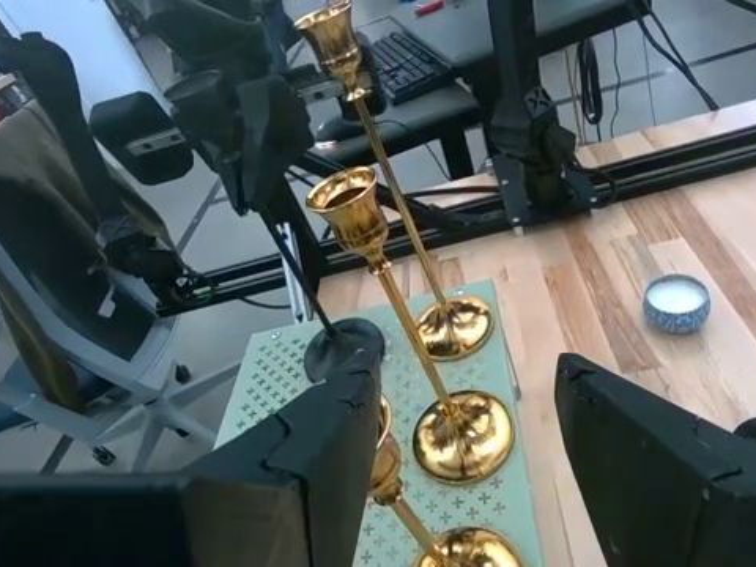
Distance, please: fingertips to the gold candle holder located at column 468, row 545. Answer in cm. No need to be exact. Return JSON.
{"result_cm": 20}

